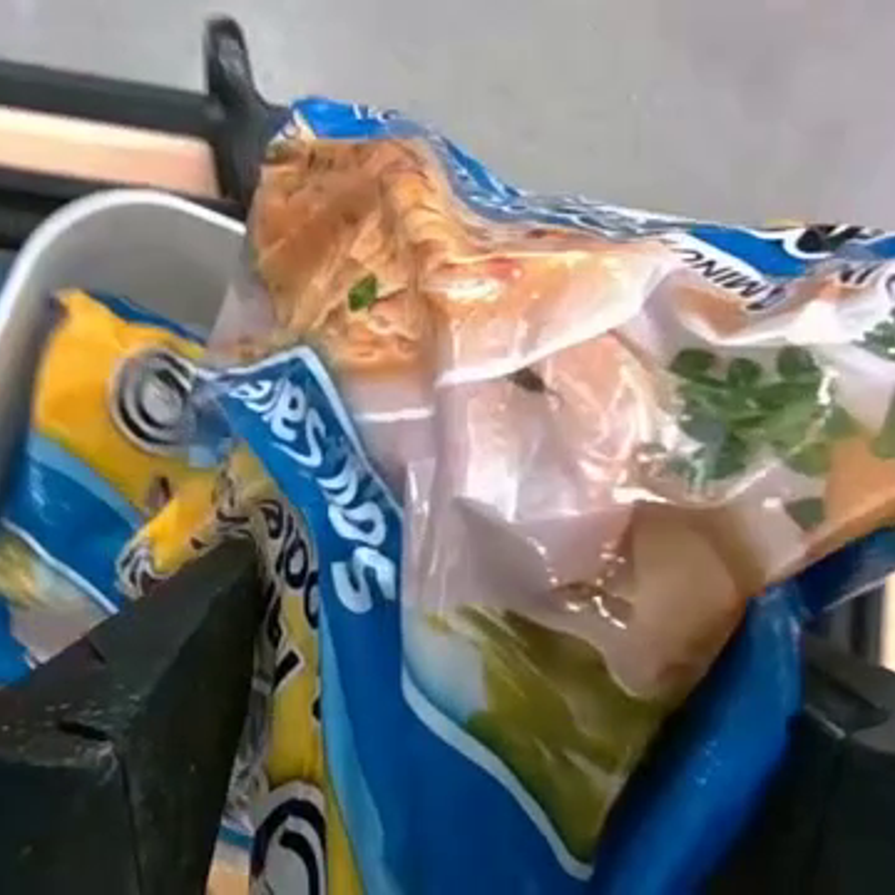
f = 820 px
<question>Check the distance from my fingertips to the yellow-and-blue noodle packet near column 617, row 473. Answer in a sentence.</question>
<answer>The yellow-and-blue noodle packet near column 617, row 473 lies roughly 4.4 cm from the fingertips.</answer>
